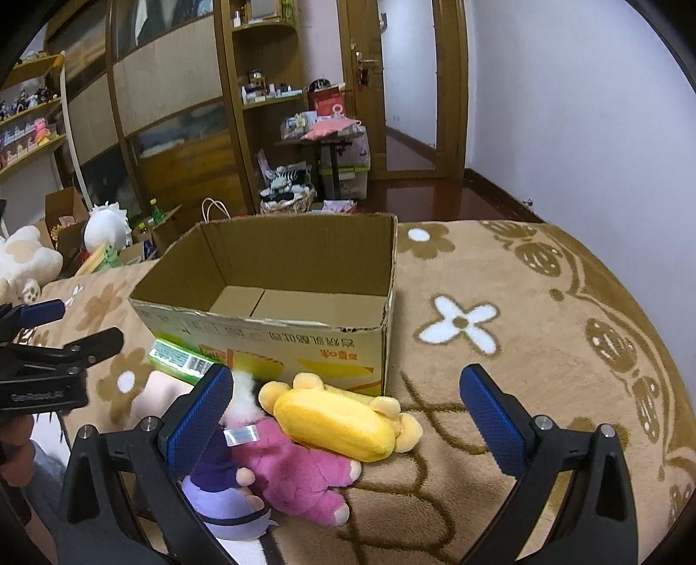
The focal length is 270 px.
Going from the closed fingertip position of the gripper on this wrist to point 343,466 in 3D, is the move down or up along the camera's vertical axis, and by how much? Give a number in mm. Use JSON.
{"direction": "down", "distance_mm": 90}

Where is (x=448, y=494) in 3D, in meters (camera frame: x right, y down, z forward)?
(0.078, 0.158, 0.150)

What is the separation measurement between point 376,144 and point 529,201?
3.574ft

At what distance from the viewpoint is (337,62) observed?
1271 mm

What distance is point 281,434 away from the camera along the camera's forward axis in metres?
0.182

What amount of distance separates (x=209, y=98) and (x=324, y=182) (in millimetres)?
815

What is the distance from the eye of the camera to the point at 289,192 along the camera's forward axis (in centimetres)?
122.1

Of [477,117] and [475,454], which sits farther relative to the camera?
[477,117]

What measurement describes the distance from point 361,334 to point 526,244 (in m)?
0.380

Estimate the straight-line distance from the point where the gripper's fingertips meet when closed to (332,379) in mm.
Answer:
77

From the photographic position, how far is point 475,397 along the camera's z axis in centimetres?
8.7

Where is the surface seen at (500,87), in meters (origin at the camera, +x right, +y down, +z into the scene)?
(0.982, -1.296, 1.144)

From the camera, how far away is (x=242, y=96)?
944 millimetres

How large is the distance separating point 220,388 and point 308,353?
3.50 inches

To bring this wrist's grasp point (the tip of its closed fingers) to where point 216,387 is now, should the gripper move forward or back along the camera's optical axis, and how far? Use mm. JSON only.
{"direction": "back", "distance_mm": 41}

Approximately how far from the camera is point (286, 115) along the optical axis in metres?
1.210

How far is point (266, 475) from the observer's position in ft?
0.476

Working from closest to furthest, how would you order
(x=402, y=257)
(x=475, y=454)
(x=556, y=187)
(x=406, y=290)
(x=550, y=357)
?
1. (x=475, y=454)
2. (x=550, y=357)
3. (x=406, y=290)
4. (x=402, y=257)
5. (x=556, y=187)

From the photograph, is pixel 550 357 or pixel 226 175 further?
pixel 226 175

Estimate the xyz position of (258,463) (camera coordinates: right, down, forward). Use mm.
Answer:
(-63, 124, 154)

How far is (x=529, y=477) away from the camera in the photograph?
42 mm

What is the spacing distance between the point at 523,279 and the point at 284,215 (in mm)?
314

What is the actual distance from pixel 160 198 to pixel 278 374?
5.174 ft

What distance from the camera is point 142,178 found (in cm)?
111.4

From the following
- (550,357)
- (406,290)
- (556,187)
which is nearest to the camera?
(550,357)

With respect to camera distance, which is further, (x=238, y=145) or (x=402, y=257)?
(x=238, y=145)

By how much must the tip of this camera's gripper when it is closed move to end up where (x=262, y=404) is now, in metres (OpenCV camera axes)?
(-0.063, 0.049, 0.049)
